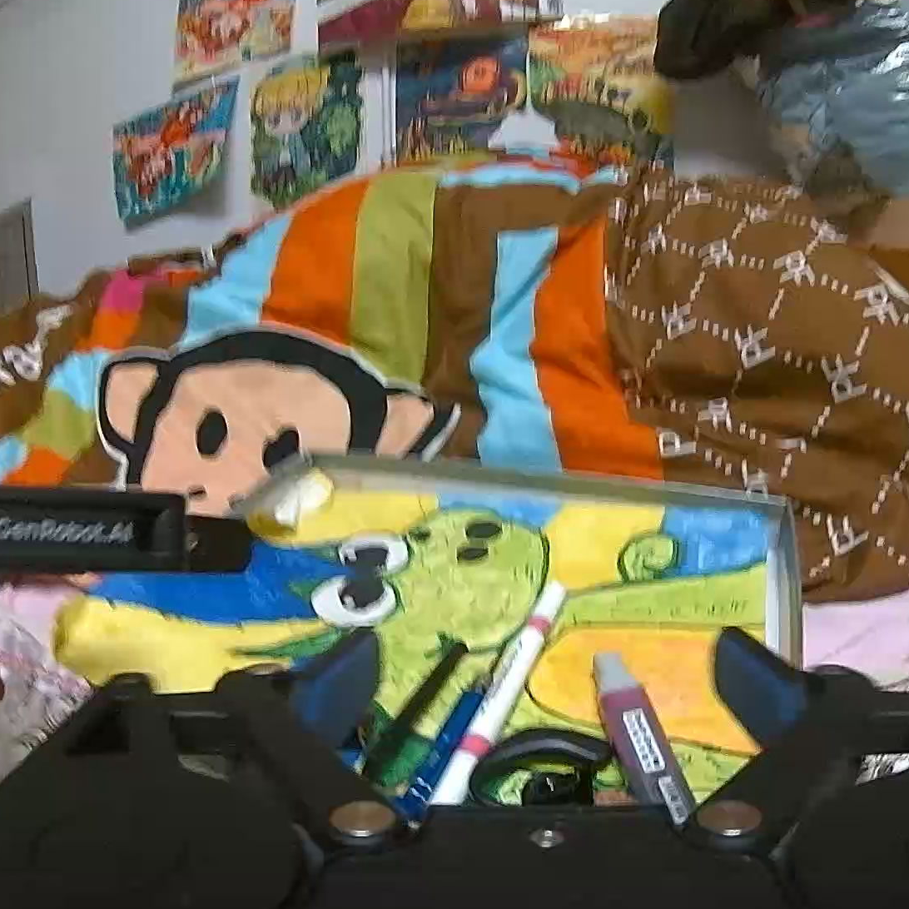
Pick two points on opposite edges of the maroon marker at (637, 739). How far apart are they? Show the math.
Physical size ≈ 1.9 cm
Opposite edges: (614, 750), (661, 729)
Size in pixels = √((661 − 614)² + (750 − 729)²) = 51 px
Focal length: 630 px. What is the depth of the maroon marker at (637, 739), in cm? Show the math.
Distance = focal length × physical size / size in pixels = 630 × 1.9 / 51 = 23.5 cm
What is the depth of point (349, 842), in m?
0.054
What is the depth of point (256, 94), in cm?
102.7
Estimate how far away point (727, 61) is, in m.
0.821
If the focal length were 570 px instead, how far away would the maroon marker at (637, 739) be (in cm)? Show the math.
Distance = focal length × physical size / size in pixels = 570 × 1.9 / 51 = 21.2 cm
